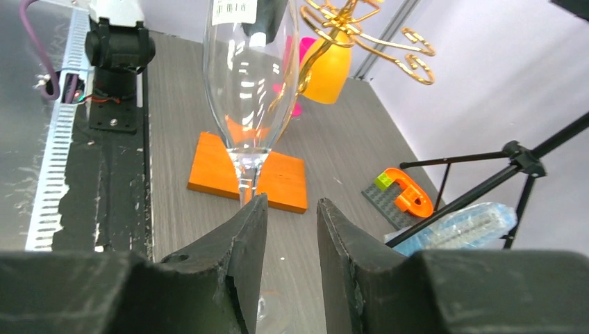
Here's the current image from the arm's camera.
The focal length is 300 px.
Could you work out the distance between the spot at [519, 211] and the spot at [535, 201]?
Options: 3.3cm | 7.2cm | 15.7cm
15.7cm

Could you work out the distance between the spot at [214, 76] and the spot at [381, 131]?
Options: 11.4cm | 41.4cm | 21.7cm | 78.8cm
78.8cm

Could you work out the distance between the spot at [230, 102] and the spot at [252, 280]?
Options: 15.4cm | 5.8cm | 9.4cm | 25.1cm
9.4cm

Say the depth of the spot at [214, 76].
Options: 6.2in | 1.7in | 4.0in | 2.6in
6.2in

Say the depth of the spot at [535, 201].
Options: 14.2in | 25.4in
25.4in

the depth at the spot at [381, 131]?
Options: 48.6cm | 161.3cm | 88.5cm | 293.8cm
88.5cm

